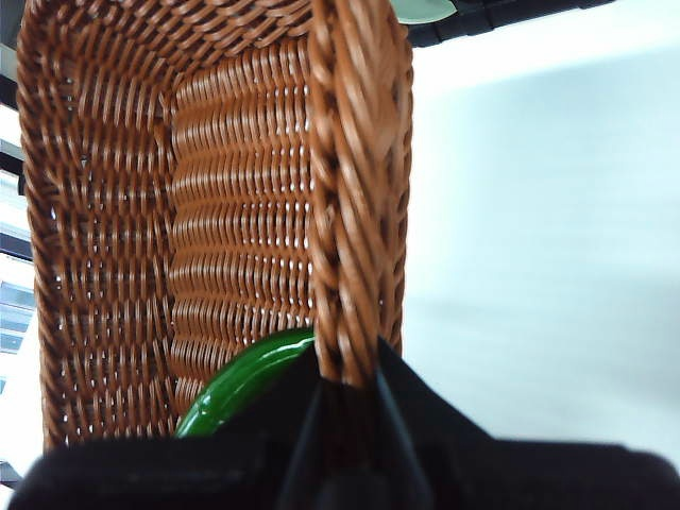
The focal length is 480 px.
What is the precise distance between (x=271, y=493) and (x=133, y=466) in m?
0.018

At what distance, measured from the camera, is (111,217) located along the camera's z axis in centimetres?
25.2

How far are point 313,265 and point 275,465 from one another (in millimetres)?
50

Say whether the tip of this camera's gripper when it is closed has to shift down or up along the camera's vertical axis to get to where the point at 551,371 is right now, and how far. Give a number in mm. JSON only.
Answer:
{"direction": "down", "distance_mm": 45}

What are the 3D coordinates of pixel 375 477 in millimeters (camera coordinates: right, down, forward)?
(5, 39, 84)

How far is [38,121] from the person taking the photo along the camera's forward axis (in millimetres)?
232

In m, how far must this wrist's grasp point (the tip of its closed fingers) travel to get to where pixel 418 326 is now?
0.259

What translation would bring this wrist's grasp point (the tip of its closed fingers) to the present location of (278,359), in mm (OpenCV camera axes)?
(-24, 5, 33)

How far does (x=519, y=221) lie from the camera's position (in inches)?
13.85

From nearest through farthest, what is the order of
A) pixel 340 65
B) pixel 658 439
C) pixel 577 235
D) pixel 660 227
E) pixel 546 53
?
pixel 340 65
pixel 658 439
pixel 660 227
pixel 577 235
pixel 546 53

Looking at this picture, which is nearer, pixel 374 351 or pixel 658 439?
pixel 374 351

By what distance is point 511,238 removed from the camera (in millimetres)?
351

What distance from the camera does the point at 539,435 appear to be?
0.295m

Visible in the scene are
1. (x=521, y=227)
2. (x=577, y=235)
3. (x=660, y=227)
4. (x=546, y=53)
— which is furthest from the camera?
(x=546, y=53)

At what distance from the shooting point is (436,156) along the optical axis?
0.425 meters

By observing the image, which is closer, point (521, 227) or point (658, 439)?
point (658, 439)

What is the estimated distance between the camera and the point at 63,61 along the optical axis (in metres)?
0.235

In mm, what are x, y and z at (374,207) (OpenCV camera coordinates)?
(6, -10, 108)

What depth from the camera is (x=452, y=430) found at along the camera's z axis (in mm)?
82

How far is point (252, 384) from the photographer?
15.6 cm

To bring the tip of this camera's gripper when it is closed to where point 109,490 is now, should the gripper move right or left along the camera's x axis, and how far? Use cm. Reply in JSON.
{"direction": "left", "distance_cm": 2.7}

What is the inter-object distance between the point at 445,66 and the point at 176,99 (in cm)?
28.2

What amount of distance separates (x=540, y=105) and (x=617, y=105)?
0.057 meters

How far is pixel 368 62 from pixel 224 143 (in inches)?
6.03

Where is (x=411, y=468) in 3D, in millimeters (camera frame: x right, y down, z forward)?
(10, 33, 75)

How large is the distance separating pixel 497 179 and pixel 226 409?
11.49 inches

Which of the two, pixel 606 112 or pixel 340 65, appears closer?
pixel 340 65
